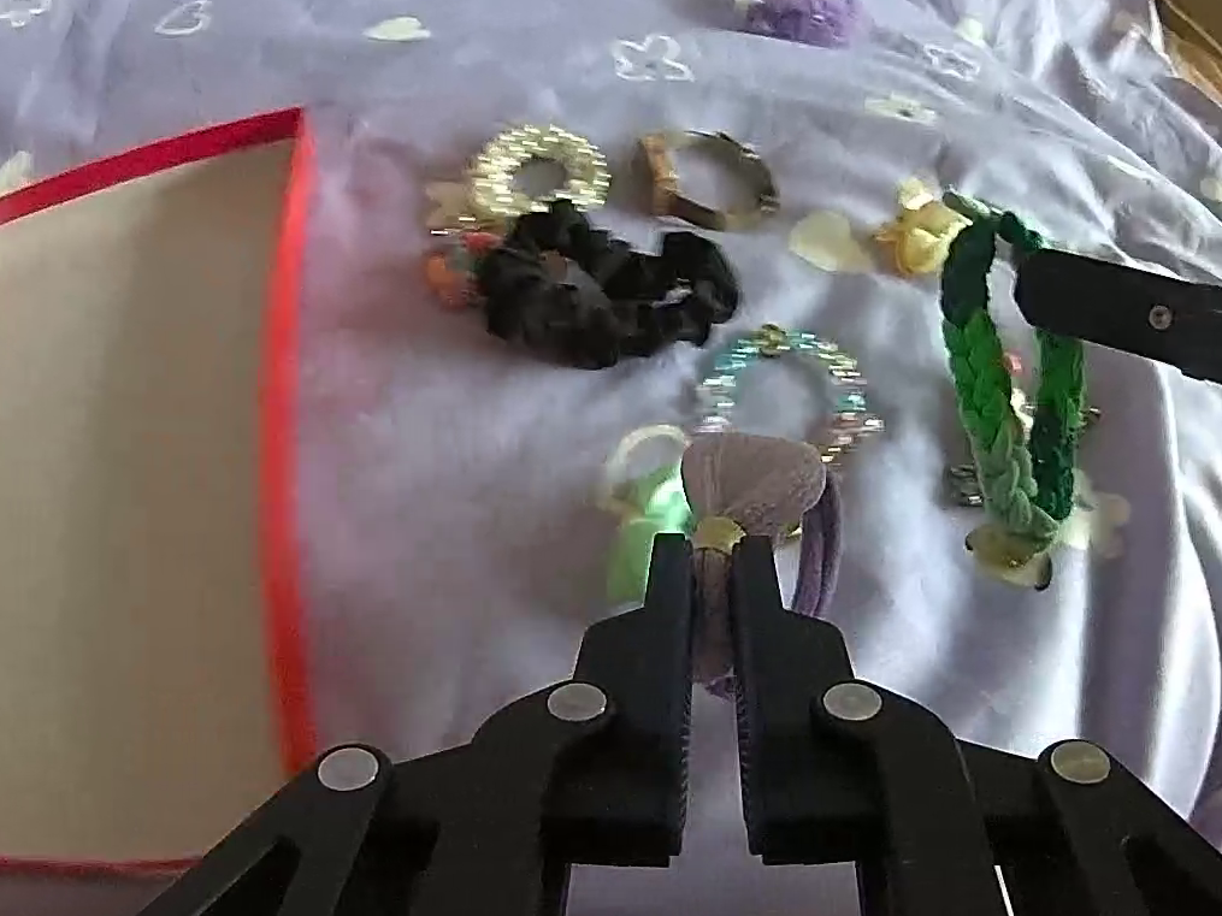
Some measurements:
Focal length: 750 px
Tell me the distance from the camera to the black scrunchie.
A) 23.7 centimetres B) 12.4 centimetres C) 3.4 centimetres D) 6.5 centimetres
A)
